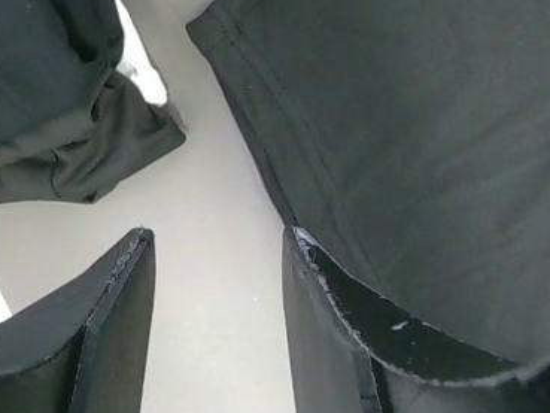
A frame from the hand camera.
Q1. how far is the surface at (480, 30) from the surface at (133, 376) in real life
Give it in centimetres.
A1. 18.5cm.

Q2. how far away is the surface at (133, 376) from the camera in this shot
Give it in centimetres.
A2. 11.7cm.

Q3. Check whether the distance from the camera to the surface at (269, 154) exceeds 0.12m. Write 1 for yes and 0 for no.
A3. 1

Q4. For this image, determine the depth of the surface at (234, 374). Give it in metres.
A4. 0.315m.

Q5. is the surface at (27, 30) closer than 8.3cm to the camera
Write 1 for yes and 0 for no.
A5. 0

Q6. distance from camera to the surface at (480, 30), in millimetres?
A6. 228mm.

